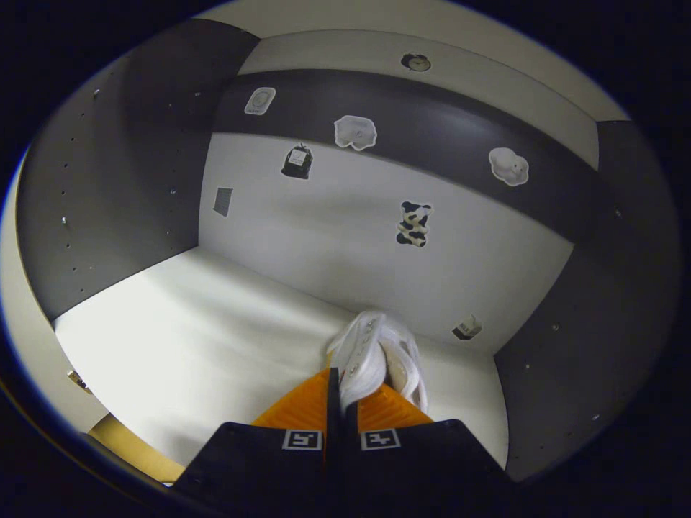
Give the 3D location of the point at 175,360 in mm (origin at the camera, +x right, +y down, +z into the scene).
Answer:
(-145, 98, 137)

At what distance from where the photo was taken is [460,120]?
0.165 metres

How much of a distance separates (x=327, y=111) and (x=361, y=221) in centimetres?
14.5

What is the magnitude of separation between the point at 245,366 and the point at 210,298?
0.107 meters

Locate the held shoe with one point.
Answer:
(373,352)

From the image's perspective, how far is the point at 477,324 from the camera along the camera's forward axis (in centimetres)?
23.8

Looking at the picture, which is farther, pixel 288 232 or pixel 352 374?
pixel 288 232

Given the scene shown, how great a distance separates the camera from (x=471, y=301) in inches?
9.12

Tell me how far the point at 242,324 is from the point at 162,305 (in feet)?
0.327

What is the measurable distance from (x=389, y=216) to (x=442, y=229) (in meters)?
0.056

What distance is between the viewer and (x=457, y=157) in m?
0.183

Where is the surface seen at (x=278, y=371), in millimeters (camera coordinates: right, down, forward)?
(-58, 110, 170)

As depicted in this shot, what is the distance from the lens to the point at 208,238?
0.305 metres

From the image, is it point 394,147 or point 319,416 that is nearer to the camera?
point 319,416

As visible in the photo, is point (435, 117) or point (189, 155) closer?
point (435, 117)

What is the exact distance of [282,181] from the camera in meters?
0.240

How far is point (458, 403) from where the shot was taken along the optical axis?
16.9cm

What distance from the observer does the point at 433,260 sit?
228 millimetres
